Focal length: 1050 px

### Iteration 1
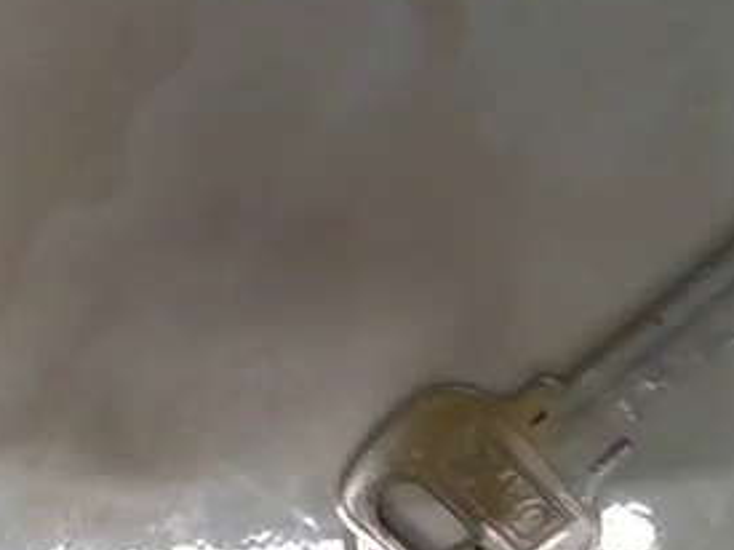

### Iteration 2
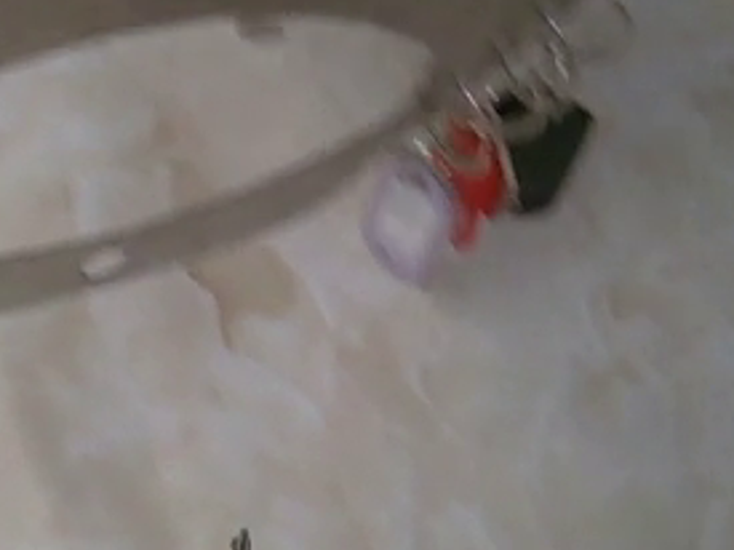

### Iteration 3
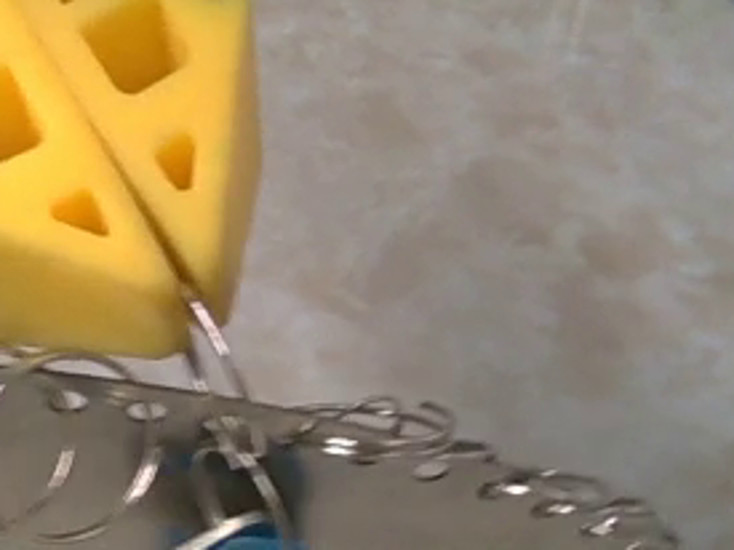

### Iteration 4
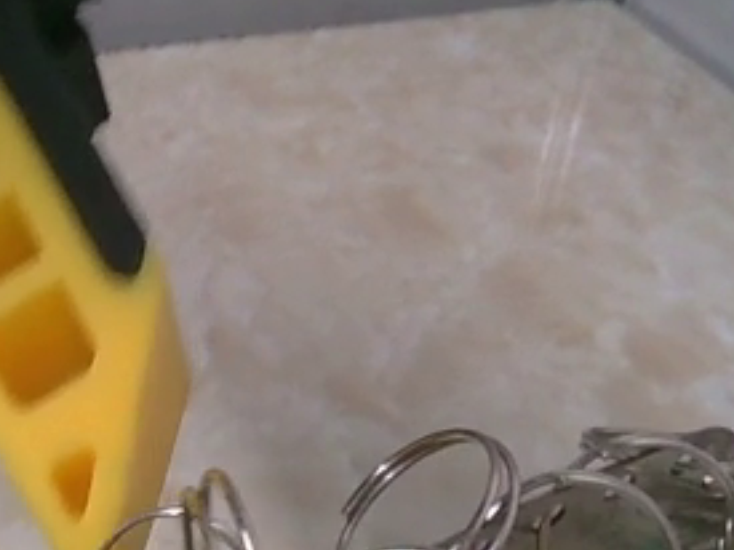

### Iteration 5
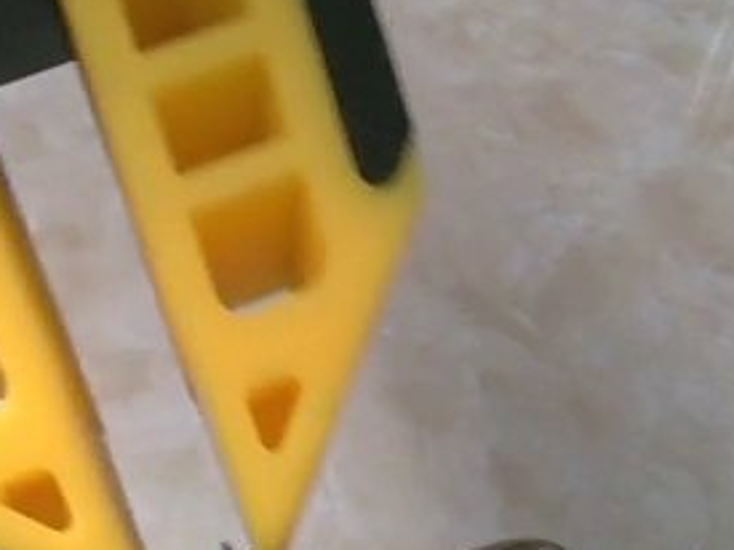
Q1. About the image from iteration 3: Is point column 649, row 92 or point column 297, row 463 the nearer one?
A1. Point column 297, row 463.

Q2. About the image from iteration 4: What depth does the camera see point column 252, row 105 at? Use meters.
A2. 0.643 m.

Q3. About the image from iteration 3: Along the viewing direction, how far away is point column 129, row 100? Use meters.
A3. 0.112 m.

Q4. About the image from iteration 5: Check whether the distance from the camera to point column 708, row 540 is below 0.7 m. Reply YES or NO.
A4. YES.

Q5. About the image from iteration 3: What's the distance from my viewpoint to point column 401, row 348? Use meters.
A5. 0.481 m.

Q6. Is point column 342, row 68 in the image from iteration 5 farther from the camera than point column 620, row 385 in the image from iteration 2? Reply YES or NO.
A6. NO.

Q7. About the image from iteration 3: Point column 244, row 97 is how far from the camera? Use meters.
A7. 0.121 m.

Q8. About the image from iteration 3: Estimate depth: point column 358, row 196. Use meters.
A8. 0.552 m.

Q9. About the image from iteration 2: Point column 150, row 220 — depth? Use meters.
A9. 0.303 m.

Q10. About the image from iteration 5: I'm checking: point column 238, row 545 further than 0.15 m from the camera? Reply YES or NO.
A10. YES.

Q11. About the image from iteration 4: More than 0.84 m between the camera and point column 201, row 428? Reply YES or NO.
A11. NO.

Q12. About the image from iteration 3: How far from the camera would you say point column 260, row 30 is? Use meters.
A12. 0.655 m.

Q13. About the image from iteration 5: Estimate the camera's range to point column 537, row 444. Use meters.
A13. 0.383 m.

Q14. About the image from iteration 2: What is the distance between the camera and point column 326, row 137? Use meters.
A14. 0.324 m.

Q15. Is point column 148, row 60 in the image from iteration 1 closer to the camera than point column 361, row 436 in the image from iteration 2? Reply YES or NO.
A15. YES.

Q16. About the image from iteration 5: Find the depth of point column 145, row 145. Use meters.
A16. 0.089 m.

